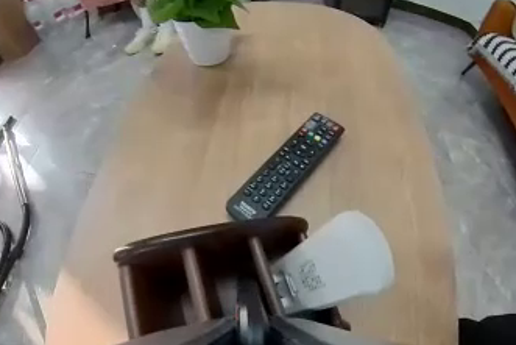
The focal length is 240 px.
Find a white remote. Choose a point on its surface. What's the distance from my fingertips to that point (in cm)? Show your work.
Where the fingertips would meet: pixel (264, 314), depth ≈ 11.0 cm
White remote: pixel (339, 259), depth ≈ 14.0 cm
Forward = object depth − fingertip depth = 14.0 − 11.0 = 3.0 cm
Right of the fingertips ≈ 4.9 cm
Down from the fingertips ≈ -1.9 cm
Straight-line distance = √(forward² + right² + down²) = √(3.0² + 4.9² + (-1.9)²) = 6.1 cm
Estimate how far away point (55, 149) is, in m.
0.990
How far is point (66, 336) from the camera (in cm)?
22.5
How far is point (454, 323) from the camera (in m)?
0.207
